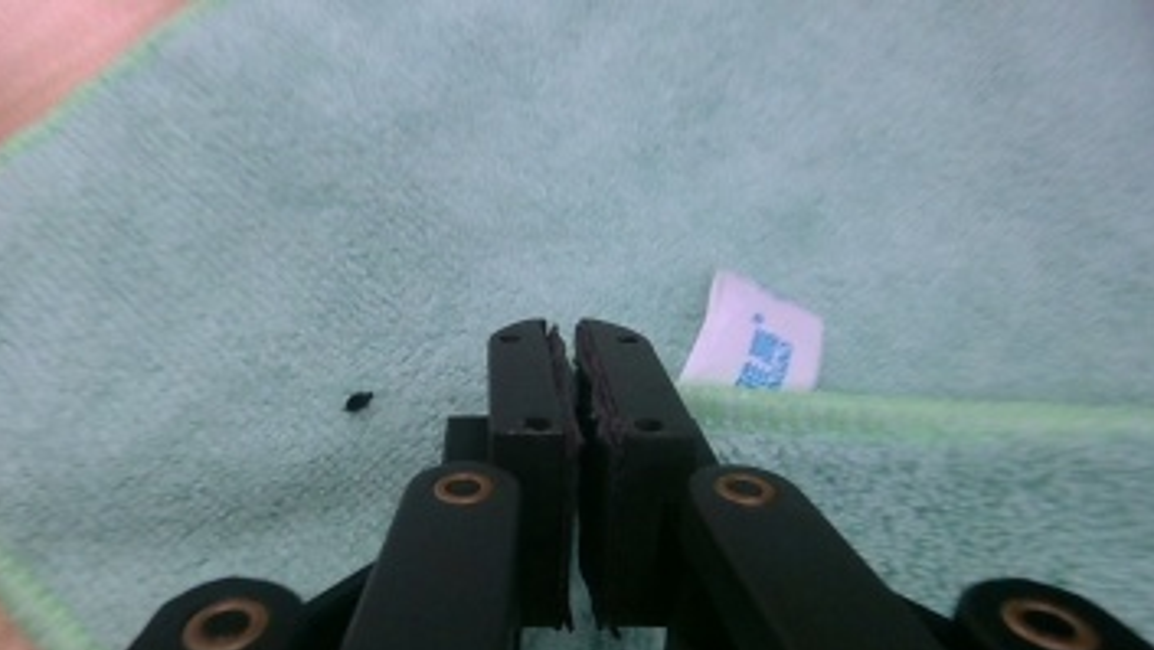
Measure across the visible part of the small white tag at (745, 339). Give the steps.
Actual size: about 2.2 cm
Endpoints: (705, 326), (820, 364)
Size in the image = sqrt((820 - 705)^2 + (364 - 326)^2) = 121 px
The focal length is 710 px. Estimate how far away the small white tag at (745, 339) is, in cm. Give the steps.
Distance = focal length * actual size / size in the image = 710 * 2.2 / 121 = 12.9 cm
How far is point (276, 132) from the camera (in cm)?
14.2
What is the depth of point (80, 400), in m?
0.121
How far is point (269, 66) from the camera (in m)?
0.148
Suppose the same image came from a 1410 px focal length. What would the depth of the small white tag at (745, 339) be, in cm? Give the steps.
Distance = focal length * actual size / size in the image = 1410 * 2.2 / 121 = 25.6 cm
